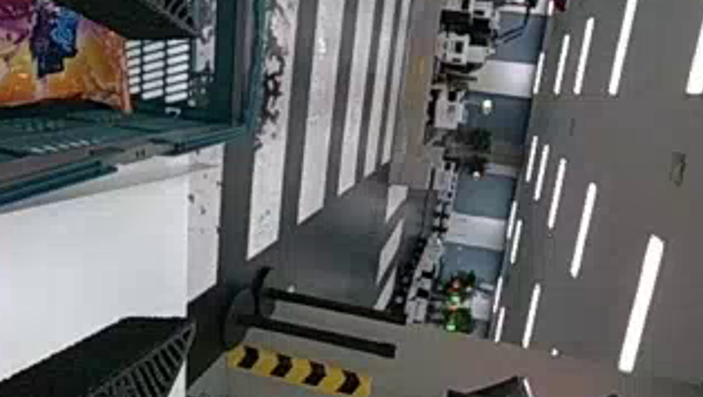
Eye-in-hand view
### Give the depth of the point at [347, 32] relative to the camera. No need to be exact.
~12 ft

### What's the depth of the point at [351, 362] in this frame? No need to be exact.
~9 ft

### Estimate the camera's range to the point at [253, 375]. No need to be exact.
~9 ft

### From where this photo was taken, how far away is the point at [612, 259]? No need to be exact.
~16 ft

